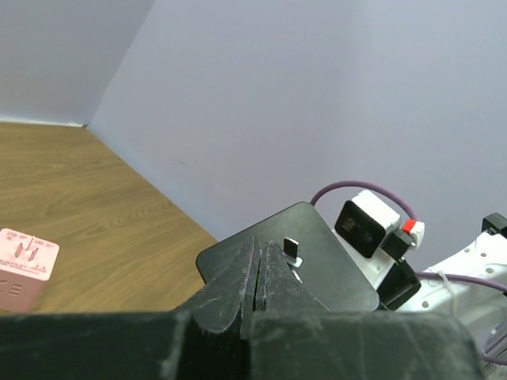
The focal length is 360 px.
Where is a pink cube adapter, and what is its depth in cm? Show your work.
Position in the image: (17, 267)
Opposite edges: (2, 308), (27, 235)
Span in the image = √((27 − 2)² + (308 − 235)²) = 77 px
Actual span ≈ 8.0 cm
Depth = focal length × actual span / span in the image = 360 × 8.0 / 77 = 37.4 cm
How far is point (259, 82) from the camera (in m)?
0.774
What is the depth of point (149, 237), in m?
0.658
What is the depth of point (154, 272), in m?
0.588
